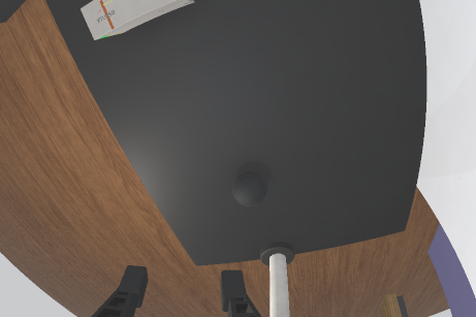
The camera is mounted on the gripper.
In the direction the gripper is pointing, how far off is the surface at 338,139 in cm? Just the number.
32.0
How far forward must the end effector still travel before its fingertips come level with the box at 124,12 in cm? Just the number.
21.6
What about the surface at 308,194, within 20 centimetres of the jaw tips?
no
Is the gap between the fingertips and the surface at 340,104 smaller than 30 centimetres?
no
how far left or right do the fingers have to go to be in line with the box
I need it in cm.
left by 8.8
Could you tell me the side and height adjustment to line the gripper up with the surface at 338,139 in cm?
right by 25.2 / up by 1.3
